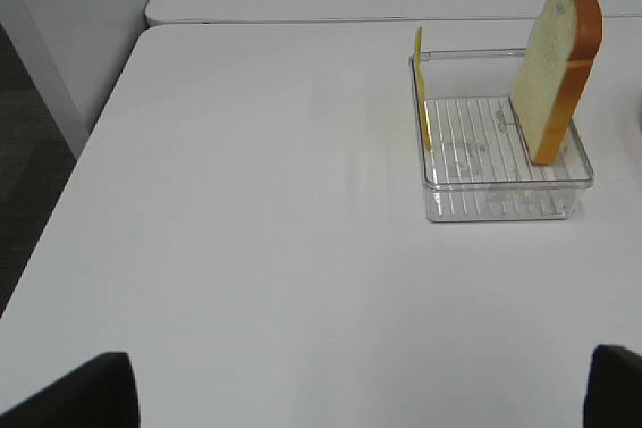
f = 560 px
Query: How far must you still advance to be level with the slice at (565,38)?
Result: 37.2 cm.
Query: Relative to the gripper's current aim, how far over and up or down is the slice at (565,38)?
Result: Right 16.8 cm; up 6.4 cm.
